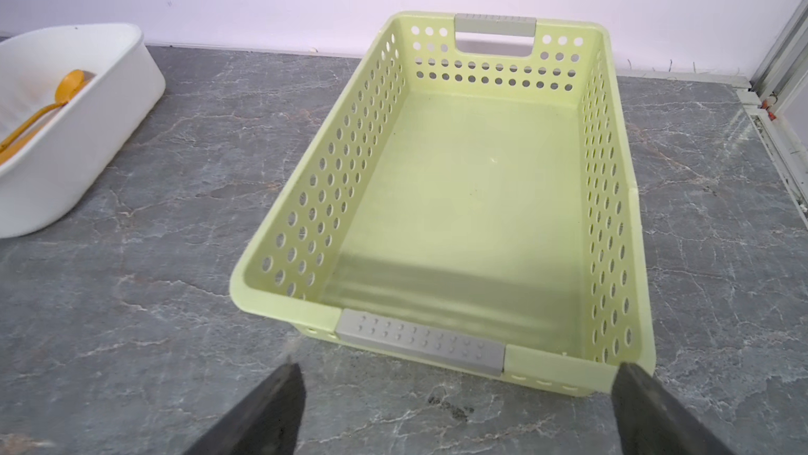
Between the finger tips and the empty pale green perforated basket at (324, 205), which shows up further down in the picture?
The finger tips.
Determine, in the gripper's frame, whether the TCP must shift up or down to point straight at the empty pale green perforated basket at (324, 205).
Down.
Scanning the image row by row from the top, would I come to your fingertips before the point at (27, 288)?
No.
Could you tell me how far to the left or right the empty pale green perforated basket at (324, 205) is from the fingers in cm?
9.2 cm to the left.
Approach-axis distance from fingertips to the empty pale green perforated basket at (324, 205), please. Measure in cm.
~15.9 cm.
